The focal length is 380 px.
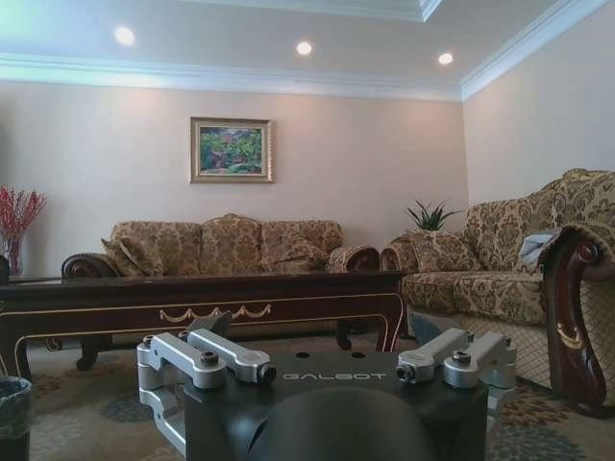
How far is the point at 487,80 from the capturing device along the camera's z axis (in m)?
3.741

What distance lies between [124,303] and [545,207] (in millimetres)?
2246

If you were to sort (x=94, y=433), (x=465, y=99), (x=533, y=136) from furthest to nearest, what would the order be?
(x=465, y=99) → (x=533, y=136) → (x=94, y=433)

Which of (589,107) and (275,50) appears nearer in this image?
(589,107)

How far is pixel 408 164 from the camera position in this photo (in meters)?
3.954

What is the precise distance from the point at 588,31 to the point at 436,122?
150.6 centimetres

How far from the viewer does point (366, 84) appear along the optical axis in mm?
3917

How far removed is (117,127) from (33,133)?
70.9 centimetres

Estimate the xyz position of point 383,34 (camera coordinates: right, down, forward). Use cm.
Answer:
(69.5, -170.1, 318.9)

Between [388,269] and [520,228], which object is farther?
[388,269]

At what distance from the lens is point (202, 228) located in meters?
3.294

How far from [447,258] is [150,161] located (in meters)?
2.705

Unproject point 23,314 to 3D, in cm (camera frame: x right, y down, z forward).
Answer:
(-104.8, 30.7, 139.9)

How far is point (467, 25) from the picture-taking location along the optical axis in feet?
10.215

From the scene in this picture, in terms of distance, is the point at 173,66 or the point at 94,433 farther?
the point at 173,66

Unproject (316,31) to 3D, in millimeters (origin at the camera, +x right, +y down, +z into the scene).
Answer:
(118, -1689, 3125)

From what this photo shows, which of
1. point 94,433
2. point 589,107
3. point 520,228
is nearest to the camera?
point 94,433

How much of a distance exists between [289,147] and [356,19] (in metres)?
1.272

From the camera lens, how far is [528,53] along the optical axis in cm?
324.3

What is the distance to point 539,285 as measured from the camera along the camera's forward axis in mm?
1420

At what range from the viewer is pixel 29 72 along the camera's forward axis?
3331 mm

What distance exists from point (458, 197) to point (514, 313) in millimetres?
2743

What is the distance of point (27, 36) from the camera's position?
3052mm
